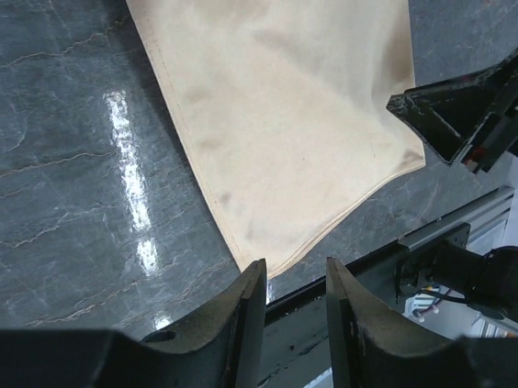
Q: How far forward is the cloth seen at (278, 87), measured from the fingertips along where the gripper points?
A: 0.168 meters.
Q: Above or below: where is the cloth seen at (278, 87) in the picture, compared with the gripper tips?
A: Above.
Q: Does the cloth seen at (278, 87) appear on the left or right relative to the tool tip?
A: Left.
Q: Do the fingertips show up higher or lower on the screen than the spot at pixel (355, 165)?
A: Lower.
